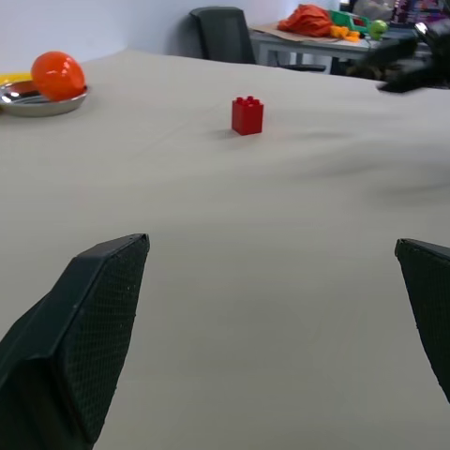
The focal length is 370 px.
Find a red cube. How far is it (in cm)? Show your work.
Pixel: (248, 110)
Endpoints: (247, 97), (247, 134)
Apparent size = 134 - 97 = 37 px
Actual size: about 4.7 cm
Distance = focal length * actual size / apparent size = 370 * 4.7 / 37 = 47.0 cm
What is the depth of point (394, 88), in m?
0.414
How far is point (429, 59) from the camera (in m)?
0.392
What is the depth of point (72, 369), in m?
0.060
